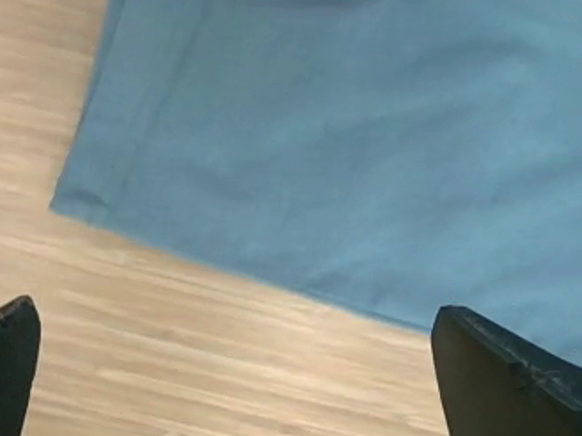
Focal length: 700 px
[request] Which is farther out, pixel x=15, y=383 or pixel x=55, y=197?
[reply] Pixel x=55, y=197.
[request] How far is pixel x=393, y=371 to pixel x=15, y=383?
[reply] About 177 mm.
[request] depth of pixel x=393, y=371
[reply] About 277 mm.
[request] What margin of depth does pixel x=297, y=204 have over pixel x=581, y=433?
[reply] About 172 mm.
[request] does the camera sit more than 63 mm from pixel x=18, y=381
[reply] Yes.
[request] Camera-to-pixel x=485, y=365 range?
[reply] About 119 mm.
